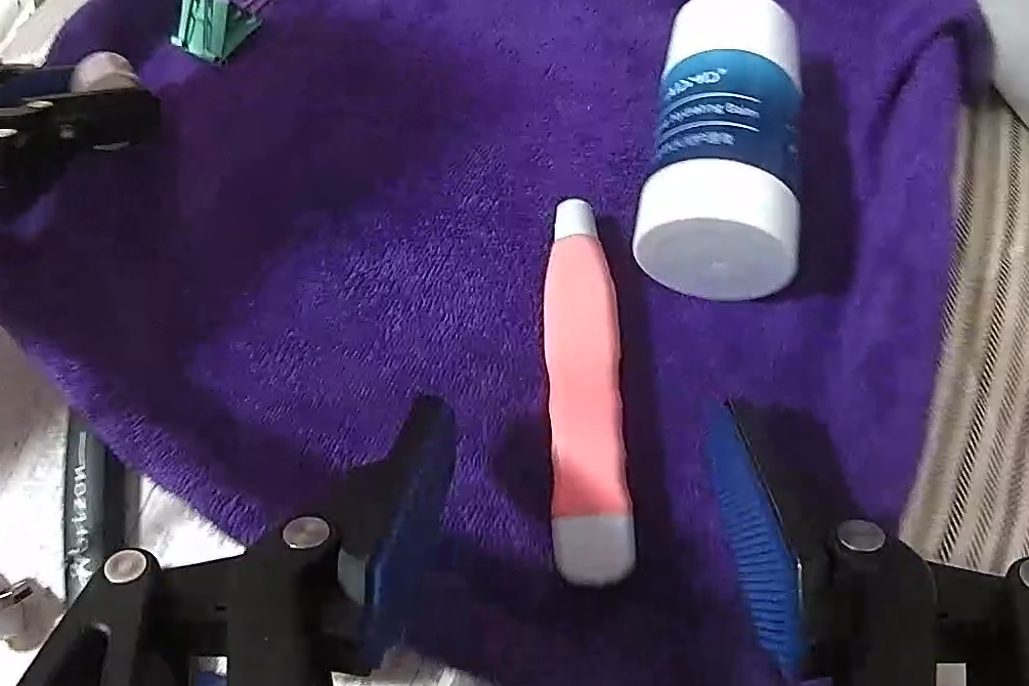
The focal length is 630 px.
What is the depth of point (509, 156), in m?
0.175
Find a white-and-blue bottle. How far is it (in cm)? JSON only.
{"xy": [726, 151], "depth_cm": 12.7}
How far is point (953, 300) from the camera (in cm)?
14.9
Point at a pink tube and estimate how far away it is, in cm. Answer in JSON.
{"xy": [588, 386], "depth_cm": 12.9}
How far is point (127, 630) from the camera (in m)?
0.051
